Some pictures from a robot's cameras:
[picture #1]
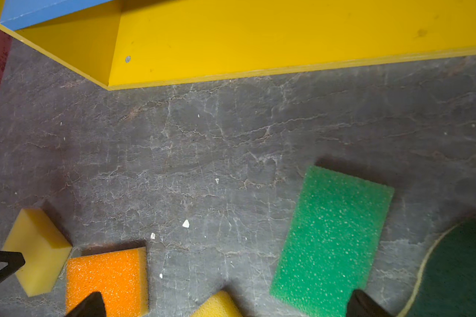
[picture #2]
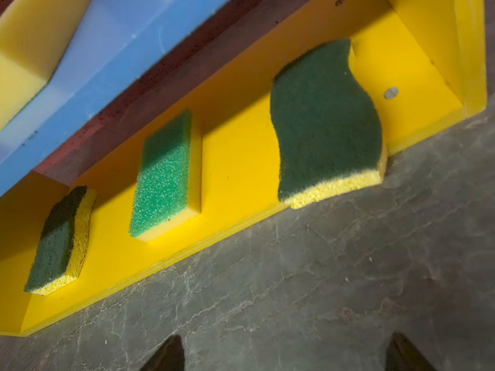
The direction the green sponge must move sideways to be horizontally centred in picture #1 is left.
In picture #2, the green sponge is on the right.
